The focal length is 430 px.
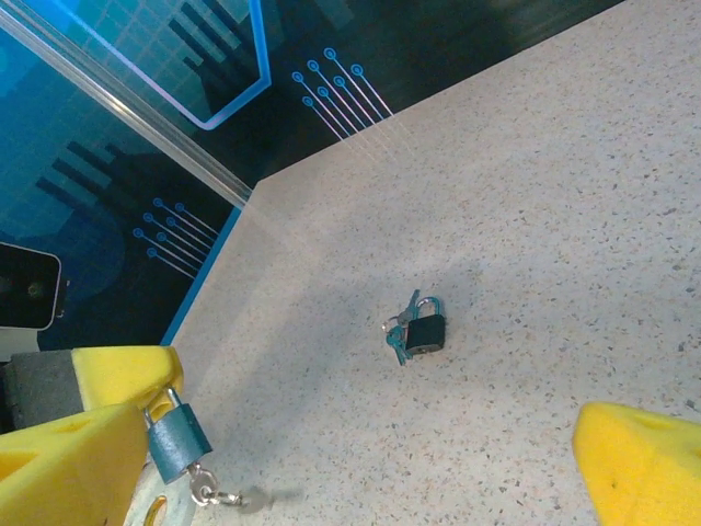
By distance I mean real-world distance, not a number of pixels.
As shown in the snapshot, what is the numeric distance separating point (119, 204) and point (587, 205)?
2.492ft

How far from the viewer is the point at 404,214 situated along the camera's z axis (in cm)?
48.0

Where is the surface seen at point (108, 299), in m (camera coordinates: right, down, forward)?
(-0.426, 0.057, 0.747)

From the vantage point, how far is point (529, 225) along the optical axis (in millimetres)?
352

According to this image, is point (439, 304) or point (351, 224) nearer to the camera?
point (439, 304)

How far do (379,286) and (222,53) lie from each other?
1.536 ft

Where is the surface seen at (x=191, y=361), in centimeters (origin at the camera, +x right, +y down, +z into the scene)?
(-24.2, 14.1, 64.4)

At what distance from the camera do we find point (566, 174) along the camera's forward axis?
0.355 metres

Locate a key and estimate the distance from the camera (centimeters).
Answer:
[206, 489], 18.2 centimeters

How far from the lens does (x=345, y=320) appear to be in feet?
1.466

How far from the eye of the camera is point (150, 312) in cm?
79.4

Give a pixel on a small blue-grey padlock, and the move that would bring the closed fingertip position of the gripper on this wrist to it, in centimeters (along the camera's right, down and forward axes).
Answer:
[176,439], offset (-7.7, 3.9, 9.0)

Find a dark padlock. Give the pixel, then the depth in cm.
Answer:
(426,330), 34.9 cm

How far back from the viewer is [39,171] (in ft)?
2.296

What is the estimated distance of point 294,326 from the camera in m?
0.505

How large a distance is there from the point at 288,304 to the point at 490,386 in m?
0.304

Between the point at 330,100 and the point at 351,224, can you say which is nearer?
the point at 351,224

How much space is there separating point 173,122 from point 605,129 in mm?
753

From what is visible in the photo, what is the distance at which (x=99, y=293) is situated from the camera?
737mm

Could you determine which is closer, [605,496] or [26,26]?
[605,496]
